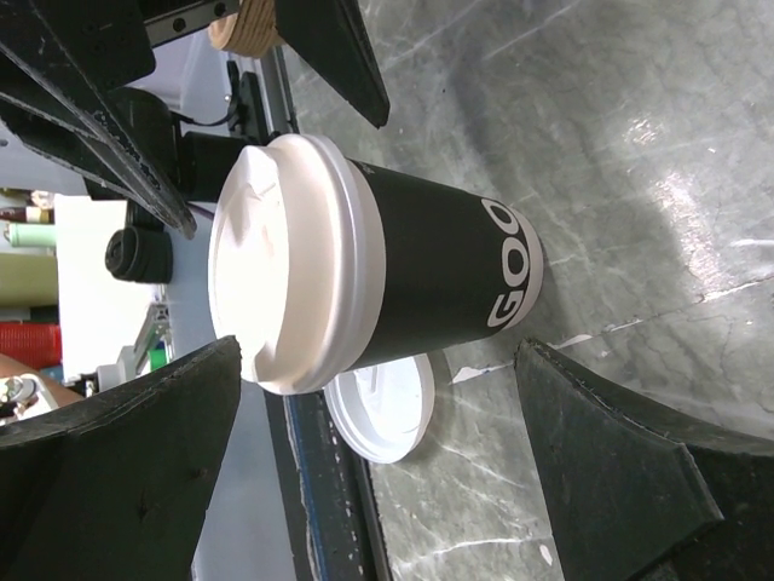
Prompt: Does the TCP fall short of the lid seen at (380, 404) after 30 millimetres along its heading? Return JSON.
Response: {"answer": true}

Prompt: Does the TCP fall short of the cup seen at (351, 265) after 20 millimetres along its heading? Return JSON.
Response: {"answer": false}

